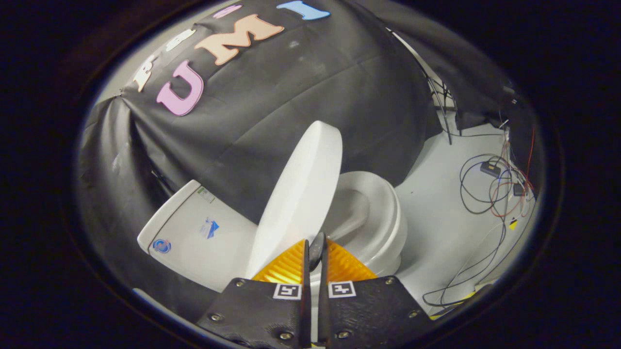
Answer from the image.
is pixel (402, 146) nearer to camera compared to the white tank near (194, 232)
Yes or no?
no
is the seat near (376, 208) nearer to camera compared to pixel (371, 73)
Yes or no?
yes
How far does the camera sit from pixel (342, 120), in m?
Looks like 0.607 meters.
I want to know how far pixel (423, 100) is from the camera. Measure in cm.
59.7 centimeters.
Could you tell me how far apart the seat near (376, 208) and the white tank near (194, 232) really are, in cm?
~44.9 centimeters
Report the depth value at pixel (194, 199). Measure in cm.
Roughly 38.9 centimeters from the viewpoint.
